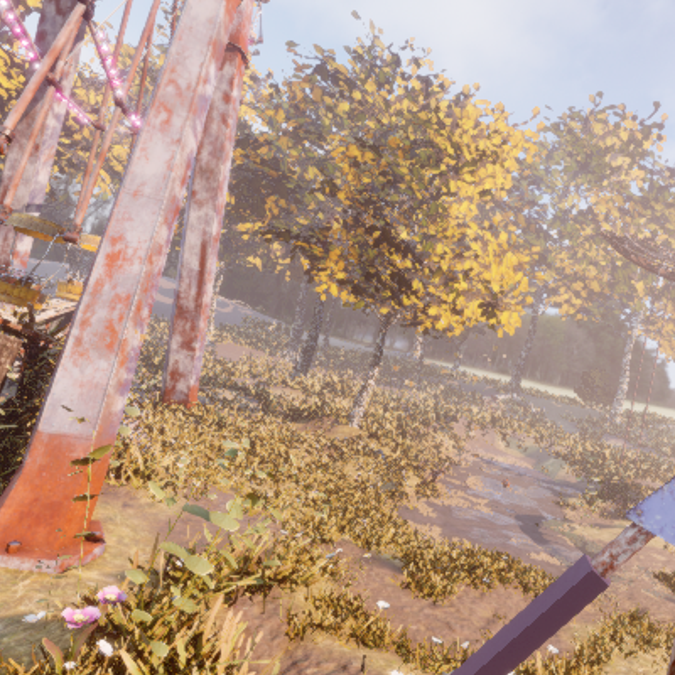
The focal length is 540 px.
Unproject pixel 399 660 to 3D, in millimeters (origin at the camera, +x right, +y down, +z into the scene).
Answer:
(1116, 5453, 9548)

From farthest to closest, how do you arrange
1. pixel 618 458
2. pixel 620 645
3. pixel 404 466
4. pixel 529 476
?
1. pixel 618 458
2. pixel 529 476
3. pixel 404 466
4. pixel 620 645

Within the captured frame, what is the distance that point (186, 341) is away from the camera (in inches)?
993

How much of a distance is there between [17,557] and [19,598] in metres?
1.01

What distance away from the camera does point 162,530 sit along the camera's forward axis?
546 inches

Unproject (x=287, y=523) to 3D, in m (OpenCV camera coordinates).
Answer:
(-1.24, 5.01, 15.38)

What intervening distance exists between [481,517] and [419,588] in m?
11.5

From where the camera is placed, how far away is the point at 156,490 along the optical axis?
7969 millimetres

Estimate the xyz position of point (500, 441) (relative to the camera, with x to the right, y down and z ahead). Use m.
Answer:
(13.72, 8.51, 44.28)

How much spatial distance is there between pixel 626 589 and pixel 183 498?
44.8 feet

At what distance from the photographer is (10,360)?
13.3m

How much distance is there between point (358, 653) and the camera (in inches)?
378

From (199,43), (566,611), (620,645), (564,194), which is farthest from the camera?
(564,194)

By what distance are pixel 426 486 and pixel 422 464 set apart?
220 inches

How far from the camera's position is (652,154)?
214 feet

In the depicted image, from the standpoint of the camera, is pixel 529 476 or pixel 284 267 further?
pixel 284 267

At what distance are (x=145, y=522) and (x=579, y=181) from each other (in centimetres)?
6567

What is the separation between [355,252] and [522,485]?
1784 cm

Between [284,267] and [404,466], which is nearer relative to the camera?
[404,466]

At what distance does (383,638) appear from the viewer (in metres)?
9.84

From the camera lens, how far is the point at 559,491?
3318 centimetres

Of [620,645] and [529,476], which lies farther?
[529,476]

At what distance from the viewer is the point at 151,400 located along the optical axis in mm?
25443
